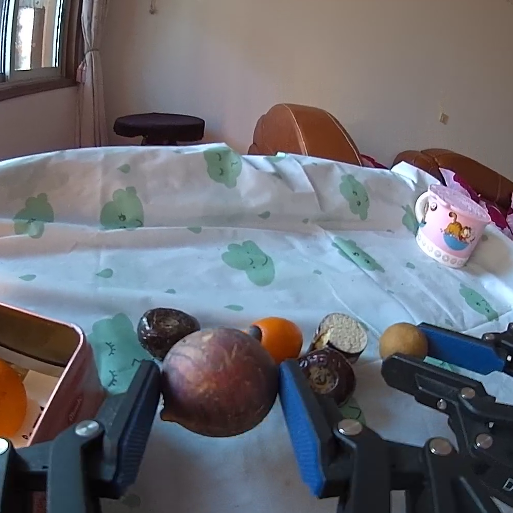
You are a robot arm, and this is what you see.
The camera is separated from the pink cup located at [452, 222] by 30.6cm.
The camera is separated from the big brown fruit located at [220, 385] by 10.3cm.
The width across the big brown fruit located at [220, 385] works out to 4.2cm.
